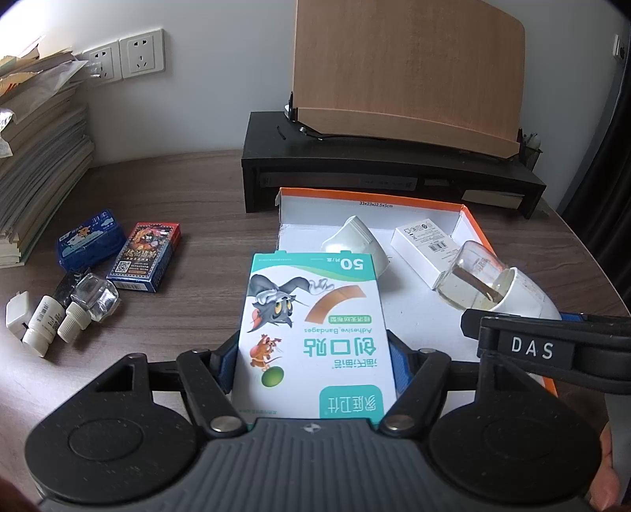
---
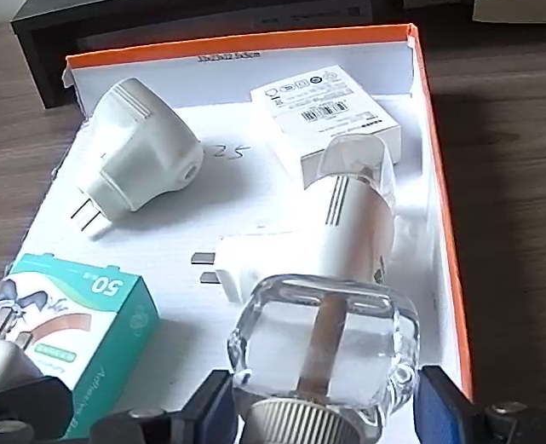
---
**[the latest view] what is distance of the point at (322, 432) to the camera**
12.3 cm or so.

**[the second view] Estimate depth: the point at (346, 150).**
The depth is 30.4 cm.

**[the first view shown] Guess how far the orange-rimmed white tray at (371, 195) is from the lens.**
About 32.6 cm from the camera.

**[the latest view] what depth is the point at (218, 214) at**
It's 33.8 cm away.

